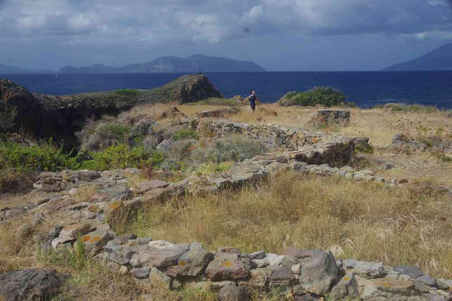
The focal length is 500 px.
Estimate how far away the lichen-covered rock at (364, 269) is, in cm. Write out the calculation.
Edge pixels: (344, 266), (386, 271)
True size ≈ 36.5 cm
Size in the image = √((386 − 344)² + (271 − 266)²) = 42 px
Depth = focal length × true size ÷ size in the image = 500 × 36.5 ÷ 42 = 434.5 cm
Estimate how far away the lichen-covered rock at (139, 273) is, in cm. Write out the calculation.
Edge pixels: (130, 273), (150, 270)
True size ≈ 18.5 cm
Size in the image = √((150 − 130)² + (273 − 270)²) = 20 px
Depth = focal length × true size ÷ size in the image = 500 × 18.5 ÷ 20 = 462.5 cm
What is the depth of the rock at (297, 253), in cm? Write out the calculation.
Edge pixels: (282, 251), (311, 255)
True size ≈ 27.0 cm
Size in the image = √((311 − 282)² + (255 − 251)²) = 29 px
Depth = focal length × true size ÷ size in the image = 500 × 27.0 ÷ 29 = 465.5 cm
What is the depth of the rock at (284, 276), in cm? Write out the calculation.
Edge pixels: (268, 279), (296, 279)
True size ≈ 23.9 cm
Size in the image = 296 − 268 = 28 px
Depth = focal length × true size ÷ size in the image = 500 × 23.9 ÷ 28 = 426.8 cm
